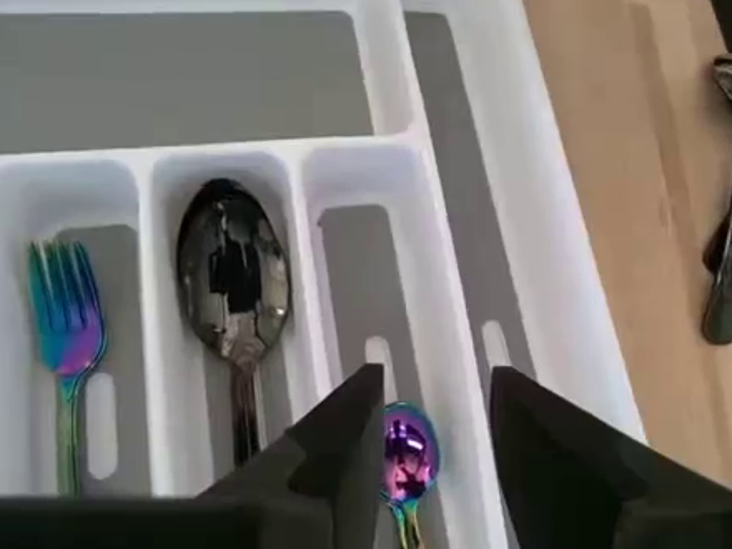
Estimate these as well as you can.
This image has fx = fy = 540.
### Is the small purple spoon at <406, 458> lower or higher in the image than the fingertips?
Lower

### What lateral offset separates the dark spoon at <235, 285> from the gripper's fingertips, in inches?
Left by 2.9 inches

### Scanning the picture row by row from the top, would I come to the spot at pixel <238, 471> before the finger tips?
No

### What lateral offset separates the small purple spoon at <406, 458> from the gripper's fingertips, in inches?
Left by 0.2 inches

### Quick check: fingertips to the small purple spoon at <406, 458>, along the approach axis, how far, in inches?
3.3 inches

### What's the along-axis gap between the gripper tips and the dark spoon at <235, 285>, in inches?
4.4 inches

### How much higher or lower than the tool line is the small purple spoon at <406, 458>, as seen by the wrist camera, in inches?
Down by 3.1 inches

